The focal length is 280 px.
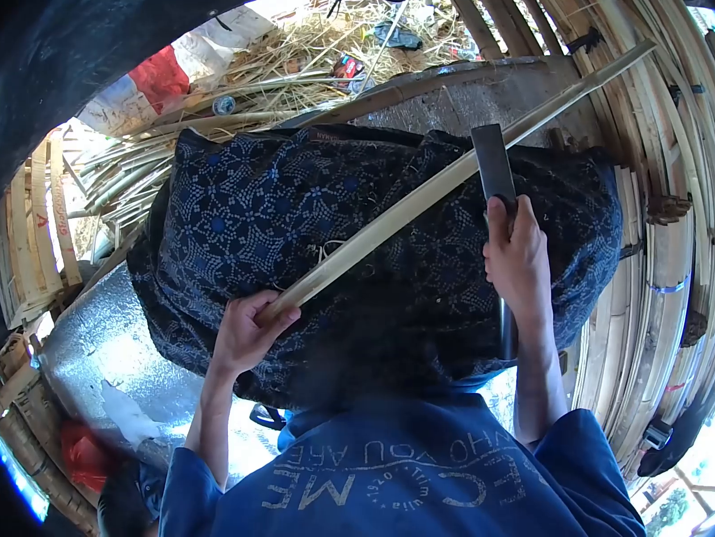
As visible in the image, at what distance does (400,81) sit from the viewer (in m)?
0.379

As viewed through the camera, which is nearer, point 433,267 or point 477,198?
point 477,198

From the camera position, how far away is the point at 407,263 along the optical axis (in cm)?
32.5

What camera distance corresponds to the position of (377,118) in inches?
15.69

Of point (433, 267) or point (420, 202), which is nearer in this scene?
point (420, 202)

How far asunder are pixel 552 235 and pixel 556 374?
16.0cm

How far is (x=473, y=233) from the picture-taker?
299mm

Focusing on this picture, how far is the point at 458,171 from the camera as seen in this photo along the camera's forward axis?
27.0 cm

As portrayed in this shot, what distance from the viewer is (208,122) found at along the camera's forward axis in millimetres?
668

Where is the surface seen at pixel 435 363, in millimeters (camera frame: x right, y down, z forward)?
(101, 126, 337)

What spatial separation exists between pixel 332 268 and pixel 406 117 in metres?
0.285

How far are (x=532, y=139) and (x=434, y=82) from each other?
21.4 centimetres

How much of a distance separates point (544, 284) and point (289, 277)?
0.284 metres

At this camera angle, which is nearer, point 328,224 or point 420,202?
point 420,202

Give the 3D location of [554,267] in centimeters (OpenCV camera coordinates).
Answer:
(22.1, 0.0, 25.2)

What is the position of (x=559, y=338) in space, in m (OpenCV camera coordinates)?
(0.272, 0.098, 0.292)

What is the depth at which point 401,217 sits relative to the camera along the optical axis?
28.4 centimetres

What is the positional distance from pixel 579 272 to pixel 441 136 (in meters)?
0.258

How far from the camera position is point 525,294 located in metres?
0.225

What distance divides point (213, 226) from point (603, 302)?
691 millimetres

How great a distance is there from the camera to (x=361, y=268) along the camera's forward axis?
0.340 m
